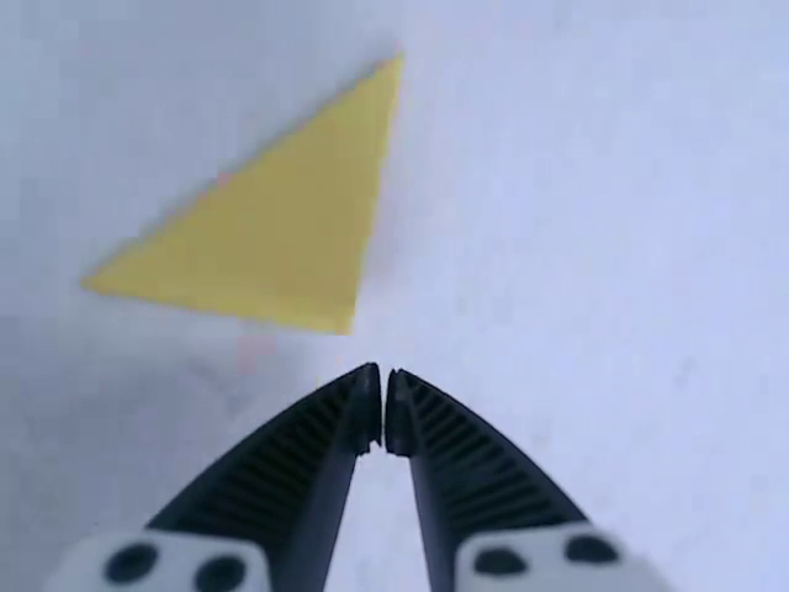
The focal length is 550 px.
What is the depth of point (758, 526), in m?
0.194
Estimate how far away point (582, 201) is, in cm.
16.4
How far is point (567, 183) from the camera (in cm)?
16.2
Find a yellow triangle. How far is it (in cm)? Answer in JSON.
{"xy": [274, 221], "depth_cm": 15.8}
